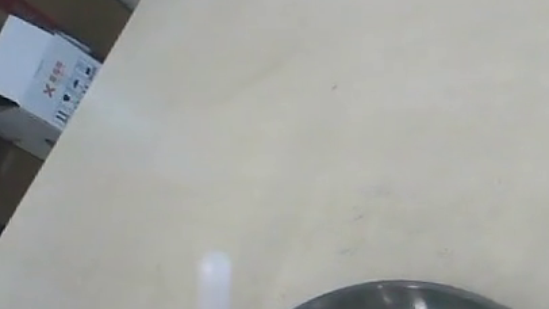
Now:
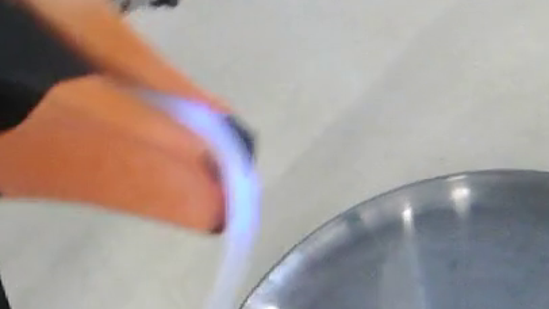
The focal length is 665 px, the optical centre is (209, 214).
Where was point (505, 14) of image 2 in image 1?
[308, 143]
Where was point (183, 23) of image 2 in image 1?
[57, 219]
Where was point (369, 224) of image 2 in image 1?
out of view
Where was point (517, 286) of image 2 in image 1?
out of view
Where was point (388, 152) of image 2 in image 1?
[250, 290]
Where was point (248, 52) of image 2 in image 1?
[116, 230]
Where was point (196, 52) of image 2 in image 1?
[73, 242]
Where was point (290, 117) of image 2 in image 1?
[164, 281]
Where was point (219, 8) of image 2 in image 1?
[85, 197]
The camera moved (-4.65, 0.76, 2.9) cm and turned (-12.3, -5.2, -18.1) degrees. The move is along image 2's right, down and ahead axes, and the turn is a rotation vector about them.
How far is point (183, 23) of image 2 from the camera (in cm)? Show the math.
Same point in image 1: (57, 219)
Lens distortion: small
Corrected for the turn = (57, 219) rotated by (12.3, 5.2, 18.1) degrees = (144, 38)
Disparity in x = 144 - 183 = -39 px
Pixels from centre = 144 - 209 = -65 px
Depth = (focal length · move right - pixels from centre · move ahead) / disparity = (665 · (-4.65) - (-65) · 2.9) / (-39) = (-3092.25 - (-188.5)) / (-39) = -2903.75 / (-39) = 74.5 cm
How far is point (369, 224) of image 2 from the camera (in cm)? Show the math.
Same point in image 1: out of view, so can't triangulate
Depth ≈ 36.9 cm
